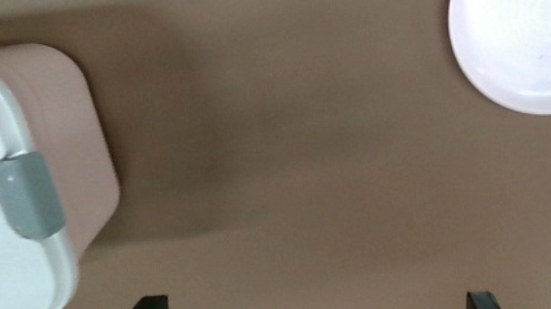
- If the image were rotated by four quarter turns, would the grey clip sit on the left or right?
Options: right | left
- left
- Is less or more of the grey clip found on the photo's left half than on its right half?
Options: less | more
- more
